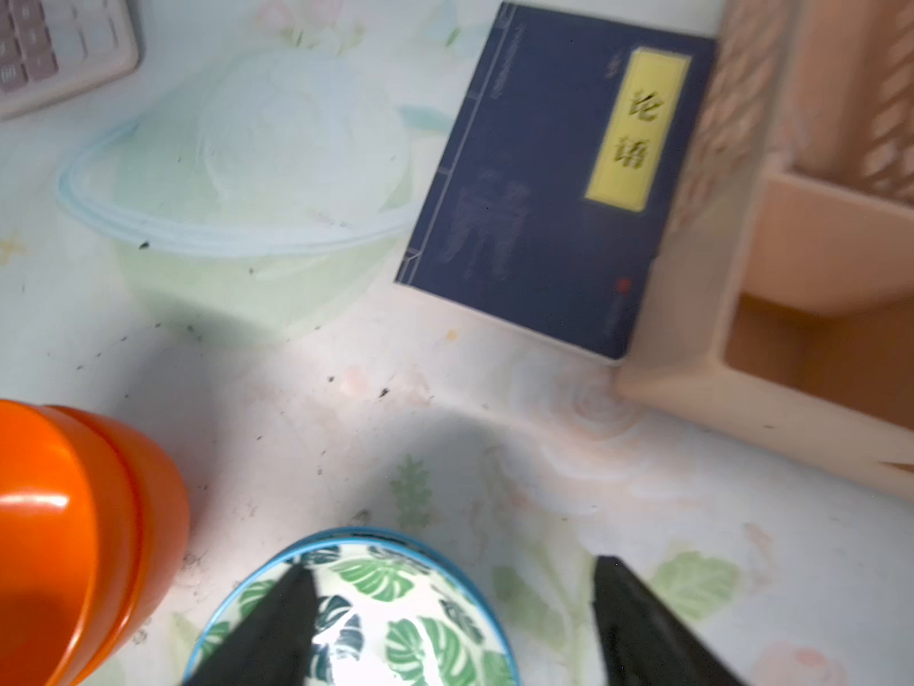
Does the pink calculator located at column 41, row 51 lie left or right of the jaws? Left.
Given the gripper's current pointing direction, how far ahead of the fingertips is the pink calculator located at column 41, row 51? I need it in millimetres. 255 millimetres.
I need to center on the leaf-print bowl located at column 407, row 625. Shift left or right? Left.
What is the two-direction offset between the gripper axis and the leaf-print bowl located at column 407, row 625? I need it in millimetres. 19 millimetres left / 104 millimetres down.
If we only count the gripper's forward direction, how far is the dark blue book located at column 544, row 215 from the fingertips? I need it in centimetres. 17 centimetres.
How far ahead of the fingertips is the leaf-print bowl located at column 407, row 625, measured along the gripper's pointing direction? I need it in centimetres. 5 centimetres.
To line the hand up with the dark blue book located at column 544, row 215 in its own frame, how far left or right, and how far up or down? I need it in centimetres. 6 centimetres right / 6 centimetres up.
